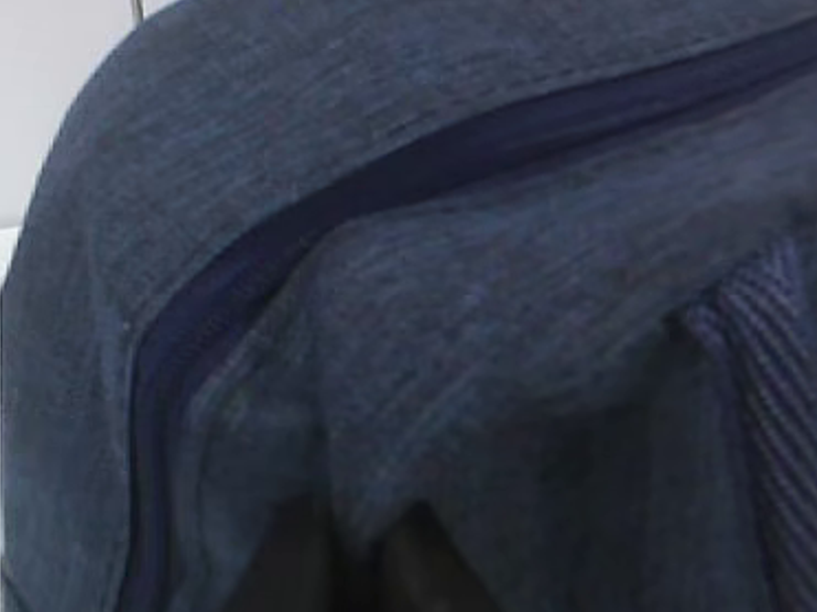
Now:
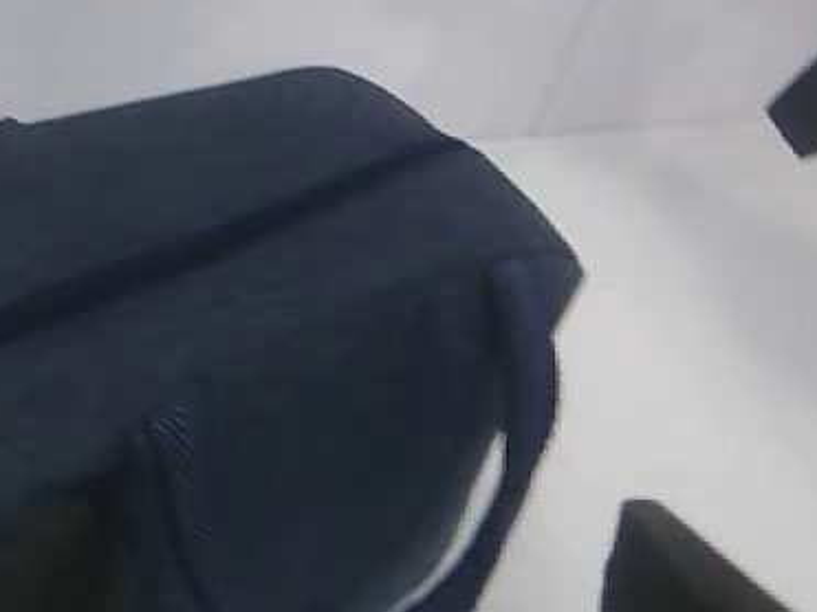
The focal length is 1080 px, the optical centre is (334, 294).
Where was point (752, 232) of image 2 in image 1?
out of view
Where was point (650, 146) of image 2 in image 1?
out of view
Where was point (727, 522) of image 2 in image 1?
out of view
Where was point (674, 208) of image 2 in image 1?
out of view
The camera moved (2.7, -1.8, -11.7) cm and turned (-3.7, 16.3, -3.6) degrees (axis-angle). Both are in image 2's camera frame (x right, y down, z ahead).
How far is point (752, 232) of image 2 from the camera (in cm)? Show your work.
In image 1: out of view, so can't triangulate
Depth ~ 66.2 cm
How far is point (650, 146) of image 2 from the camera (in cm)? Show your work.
In image 1: out of view, so can't triangulate
Depth ~ 71.3 cm
